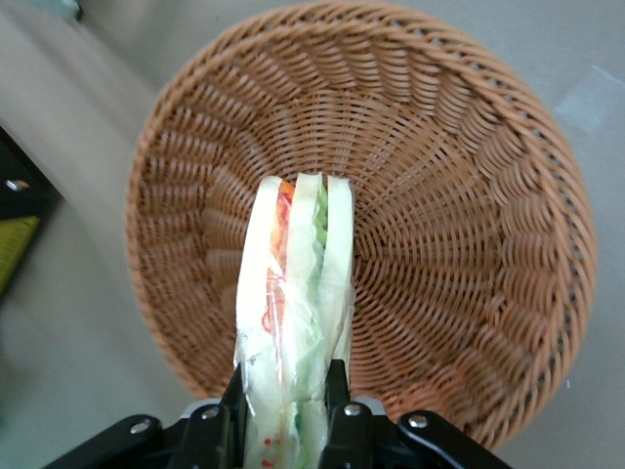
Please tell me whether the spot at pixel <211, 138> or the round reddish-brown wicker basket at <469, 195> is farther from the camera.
the spot at pixel <211, 138>
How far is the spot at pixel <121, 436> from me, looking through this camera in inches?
around 4.0 in
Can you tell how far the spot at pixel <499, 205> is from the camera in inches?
around 9.0 in
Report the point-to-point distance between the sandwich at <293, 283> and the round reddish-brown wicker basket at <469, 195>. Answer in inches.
around 5.4 in
